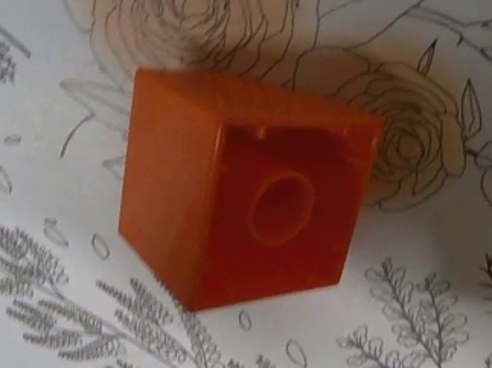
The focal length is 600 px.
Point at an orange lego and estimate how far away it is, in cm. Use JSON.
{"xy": [246, 180], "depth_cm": 8.8}
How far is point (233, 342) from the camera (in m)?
0.13
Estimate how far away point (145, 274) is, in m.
0.13
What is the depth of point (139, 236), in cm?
10.3
